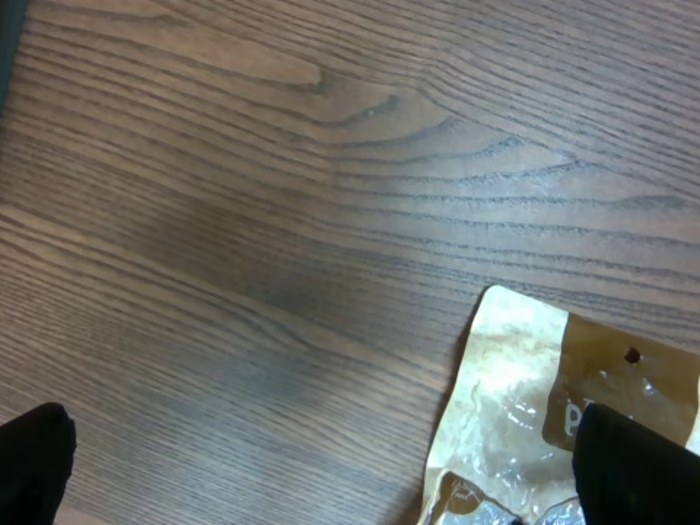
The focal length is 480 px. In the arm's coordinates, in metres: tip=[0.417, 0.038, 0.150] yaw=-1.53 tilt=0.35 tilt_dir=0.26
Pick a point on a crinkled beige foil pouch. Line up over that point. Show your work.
Crinkled beige foil pouch: at (550, 363)
Where the gripper would land: (340, 294)
Offset right in the image ~ 0.110 m
Offset up in the image ~ -0.034 m
Image right, in the arm's axes = (cos(yaw), sin(yaw)) = (cos(-1.53), sin(-1.53)) = (0.041, -0.999)
Image up, in the arm's axes = (-sin(yaw), cos(yaw)) = (0.999, 0.041)
Move = offset right * image right + offset up * image up = 0.110 * (0.041, -0.999) + (-0.034) * (0.999, 0.041) = (-0.029, -0.111) m
Target = tip + move = (0.417, 0.038) + (-0.029, -0.111) = (0.388, -0.073) m
Length of the move = sqrt((-0.029)**2 + (-0.111)**2) = 0.115 m
Already lined up (within 0.02 m)? 0.115 >= 0.02, so no
